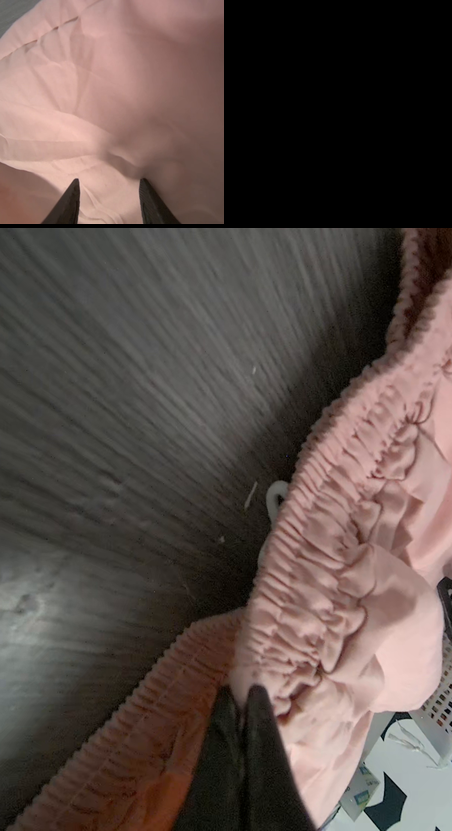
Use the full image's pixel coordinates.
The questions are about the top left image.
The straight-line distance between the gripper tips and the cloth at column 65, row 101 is 7 centimeters.
